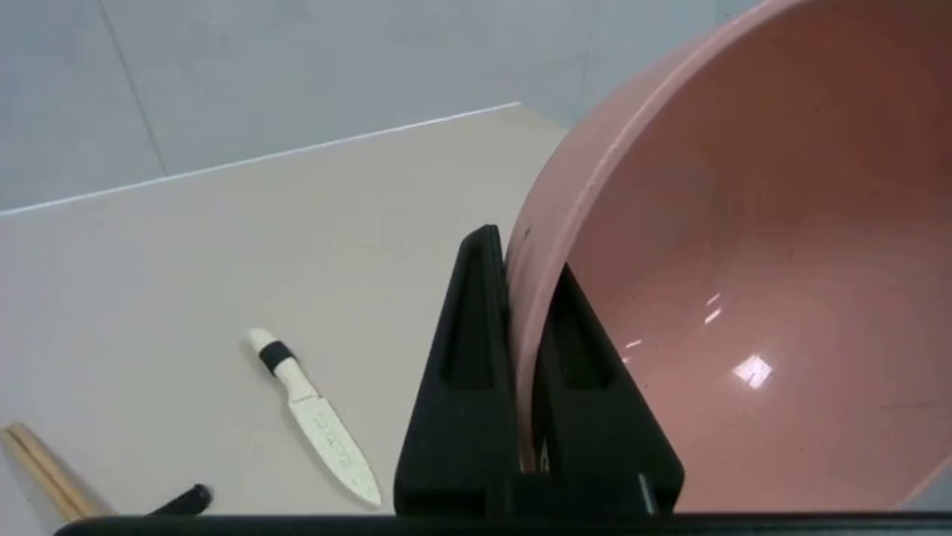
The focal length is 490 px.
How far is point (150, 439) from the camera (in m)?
0.378
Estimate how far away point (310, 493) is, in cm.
34.7
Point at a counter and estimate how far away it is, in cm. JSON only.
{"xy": [177, 255], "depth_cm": 58.2}
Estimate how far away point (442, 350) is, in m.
0.084
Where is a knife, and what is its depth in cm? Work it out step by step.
Pixel: (323, 436)
Edges: (300, 427), (330, 406)
Size in pixels = √((330 - 300)² + (427 - 406)²) = 37 px
Physical size ≈ 2.7 cm
Depth = focal length × physical size / size in pixels = 490 × 2.7 / 37 = 35.8 cm
